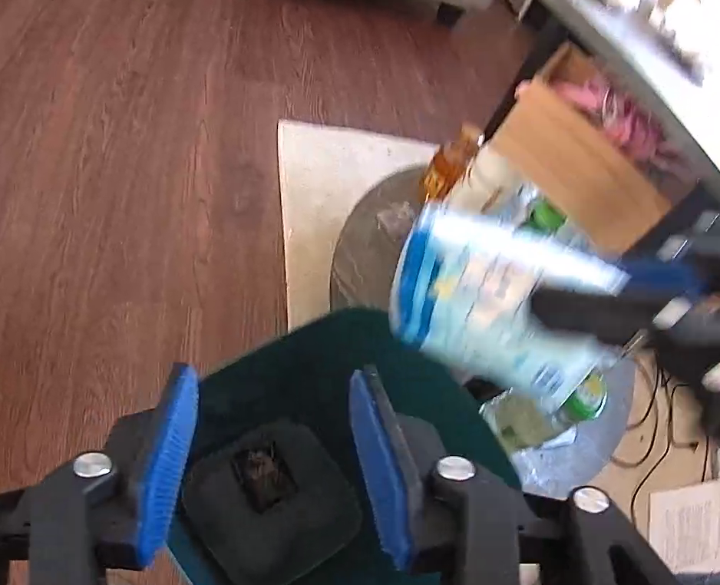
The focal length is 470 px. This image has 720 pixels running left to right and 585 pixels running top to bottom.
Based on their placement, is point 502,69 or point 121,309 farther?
point 502,69

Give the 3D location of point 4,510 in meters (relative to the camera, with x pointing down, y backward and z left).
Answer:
(0.041, -0.059, 0.060)

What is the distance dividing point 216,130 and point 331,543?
652 mm

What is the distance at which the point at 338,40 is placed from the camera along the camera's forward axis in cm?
99.0

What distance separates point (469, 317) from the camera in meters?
0.150

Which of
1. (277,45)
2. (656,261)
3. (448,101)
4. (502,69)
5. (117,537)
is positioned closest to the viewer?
(117,537)

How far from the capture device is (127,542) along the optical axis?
60mm

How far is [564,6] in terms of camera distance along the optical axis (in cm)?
17.5

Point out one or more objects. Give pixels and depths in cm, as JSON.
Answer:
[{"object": "wood floor", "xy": [94, 148], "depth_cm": 64.0}]

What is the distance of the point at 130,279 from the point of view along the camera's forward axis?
0.571 metres

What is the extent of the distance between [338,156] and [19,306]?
1.865 feet

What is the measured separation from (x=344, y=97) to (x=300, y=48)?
0.572ft

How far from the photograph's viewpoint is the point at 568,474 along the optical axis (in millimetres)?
509

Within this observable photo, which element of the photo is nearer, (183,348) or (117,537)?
(117,537)

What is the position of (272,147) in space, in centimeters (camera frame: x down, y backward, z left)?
(-24.4, -75.9, 14.3)

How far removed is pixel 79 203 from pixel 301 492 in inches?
19.86

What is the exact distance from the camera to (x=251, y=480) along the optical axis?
487 mm

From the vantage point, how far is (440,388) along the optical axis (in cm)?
34.2
